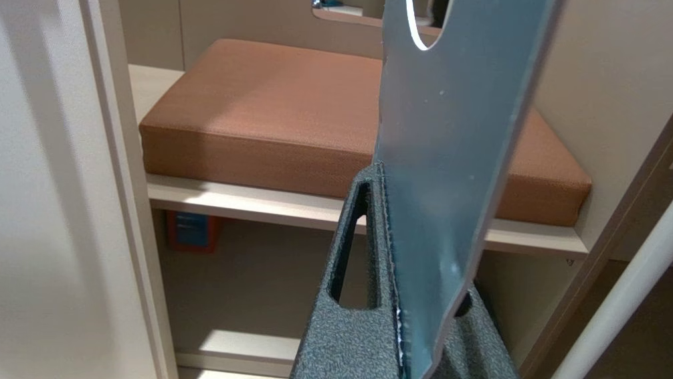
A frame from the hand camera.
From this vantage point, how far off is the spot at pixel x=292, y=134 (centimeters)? ~63.1cm
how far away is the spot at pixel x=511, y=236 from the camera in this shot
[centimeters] ~64.2cm
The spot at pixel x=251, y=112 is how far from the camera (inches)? ~26.3in
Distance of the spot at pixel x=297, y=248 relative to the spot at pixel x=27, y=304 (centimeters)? ~57.0cm
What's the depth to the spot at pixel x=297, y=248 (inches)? ~41.9in
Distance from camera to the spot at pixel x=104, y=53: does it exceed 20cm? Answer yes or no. yes
